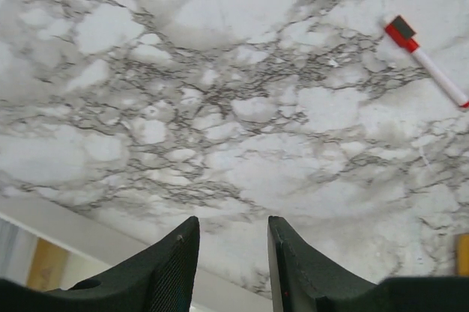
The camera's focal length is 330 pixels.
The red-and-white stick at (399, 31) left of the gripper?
No.

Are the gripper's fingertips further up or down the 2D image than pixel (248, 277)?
Up.

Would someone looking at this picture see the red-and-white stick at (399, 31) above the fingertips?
Yes.

